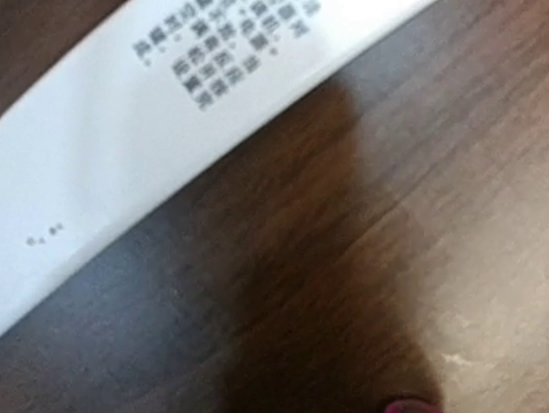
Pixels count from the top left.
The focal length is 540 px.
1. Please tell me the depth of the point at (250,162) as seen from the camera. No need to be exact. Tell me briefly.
The estimated depth of the point at (250,162) from the camera is 9 cm.
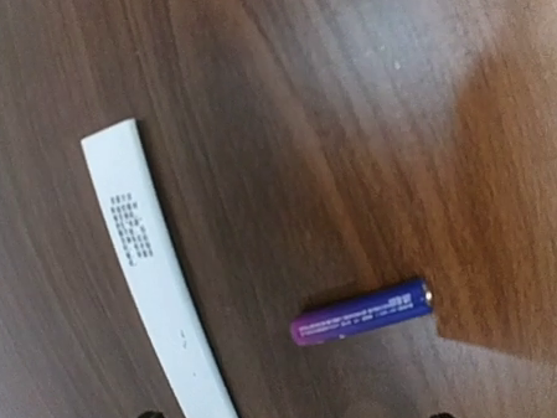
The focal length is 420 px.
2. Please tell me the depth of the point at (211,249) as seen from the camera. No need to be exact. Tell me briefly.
The estimated depth of the point at (211,249) from the camera is 14 cm.
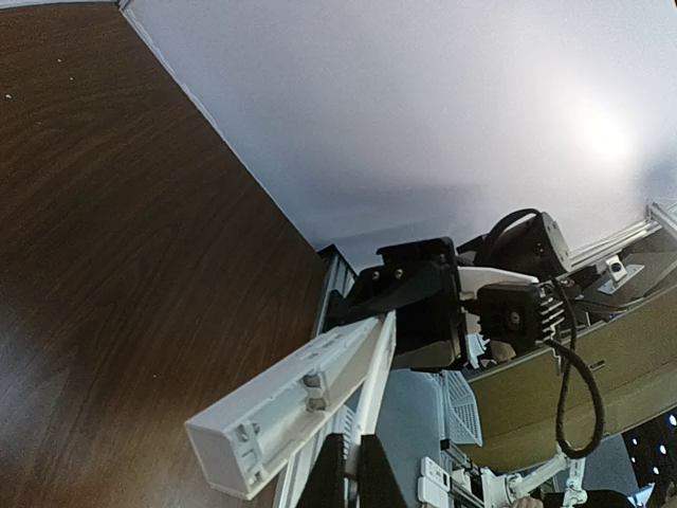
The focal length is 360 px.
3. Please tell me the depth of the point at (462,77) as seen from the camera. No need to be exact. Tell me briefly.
The estimated depth of the point at (462,77) from the camera is 55 cm.
